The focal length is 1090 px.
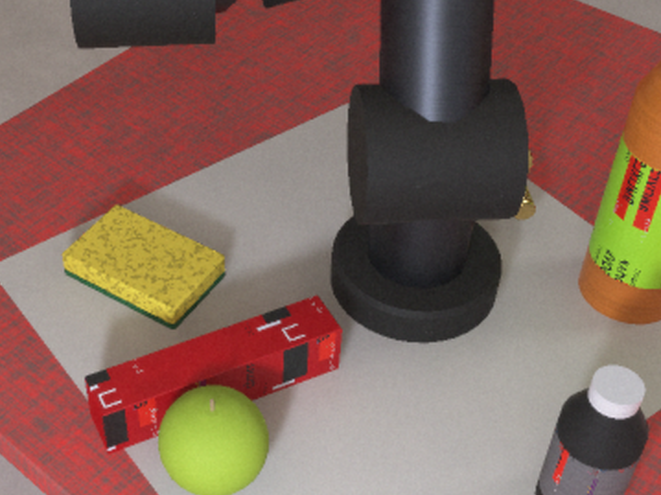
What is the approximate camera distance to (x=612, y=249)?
0.84 m

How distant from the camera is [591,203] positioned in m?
0.97

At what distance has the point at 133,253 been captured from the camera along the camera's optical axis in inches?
33.96

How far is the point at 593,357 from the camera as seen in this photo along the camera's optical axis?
33.26 inches

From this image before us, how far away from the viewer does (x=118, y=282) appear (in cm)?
84.0

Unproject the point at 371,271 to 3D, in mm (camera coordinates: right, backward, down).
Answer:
(30, -848, 18)

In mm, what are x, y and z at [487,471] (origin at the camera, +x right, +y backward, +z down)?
(106, -765, 154)

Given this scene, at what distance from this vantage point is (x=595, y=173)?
1000 mm

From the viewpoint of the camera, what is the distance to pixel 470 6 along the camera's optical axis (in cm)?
72.5

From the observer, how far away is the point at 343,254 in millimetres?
859

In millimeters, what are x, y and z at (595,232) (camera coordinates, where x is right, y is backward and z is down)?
(200, -855, -11)

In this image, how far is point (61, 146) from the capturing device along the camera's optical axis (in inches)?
39.04
